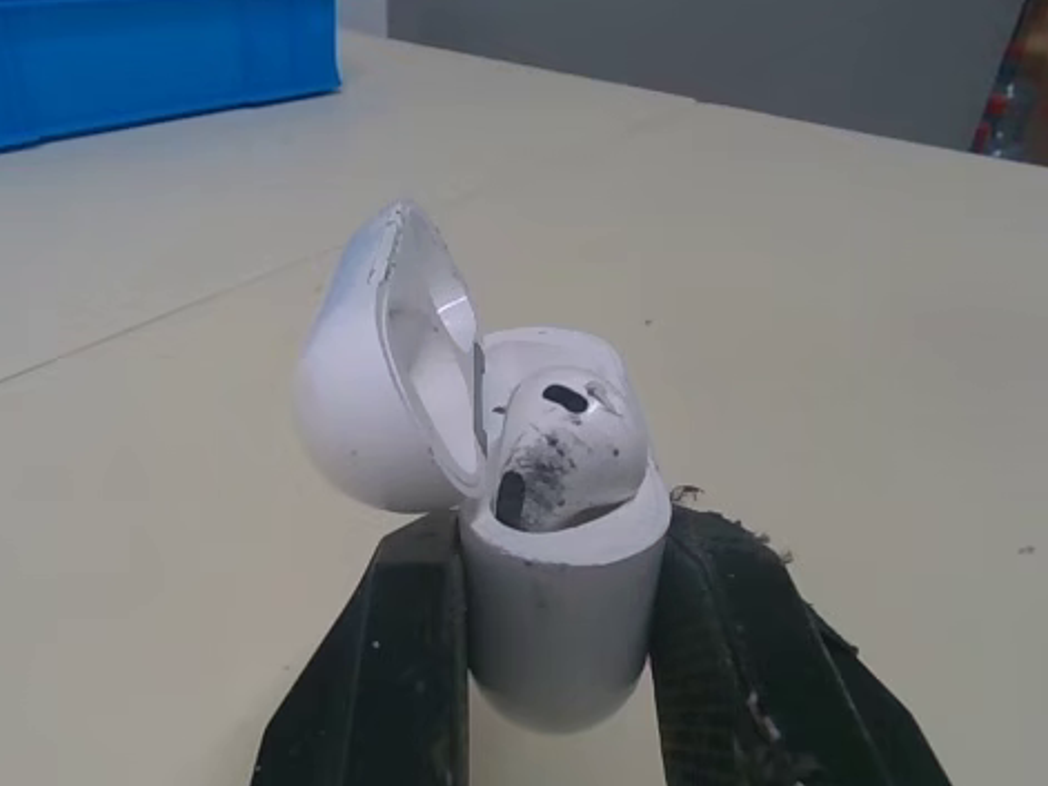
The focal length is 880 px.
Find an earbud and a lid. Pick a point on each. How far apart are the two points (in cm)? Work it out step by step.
Earbud: pixel (570, 453), depth ≈ 7.6 cm
Lid: pixel (392, 359), depth ≈ 7.6 cm
Offset across the image ≈ 1.7 cm
Depth offset = 7.6 - 7.6 = 0.0 cm
Distance = √(offset across the image² + depth offset²) = √(1.7² + 0.0²) = 1.7 cm
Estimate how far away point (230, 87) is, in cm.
52.1
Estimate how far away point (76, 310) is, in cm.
29.9
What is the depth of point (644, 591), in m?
0.08
